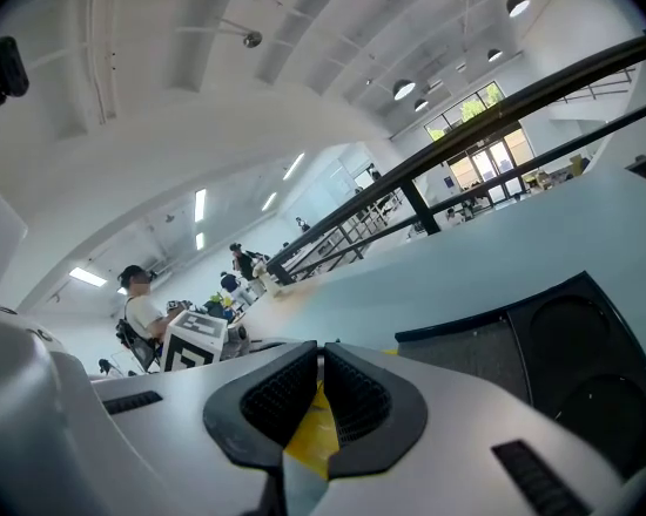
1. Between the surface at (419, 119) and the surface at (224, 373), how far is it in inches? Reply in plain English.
I get 284.6 inches.
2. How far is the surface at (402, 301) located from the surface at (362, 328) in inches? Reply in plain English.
Roughly 4.8 inches.
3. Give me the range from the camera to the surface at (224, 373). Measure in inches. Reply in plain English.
Its depth is about 2.6 inches.
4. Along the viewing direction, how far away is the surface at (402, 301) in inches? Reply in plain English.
The depth is 16.6 inches.
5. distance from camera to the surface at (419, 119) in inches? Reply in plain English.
Close to 179.3 inches.
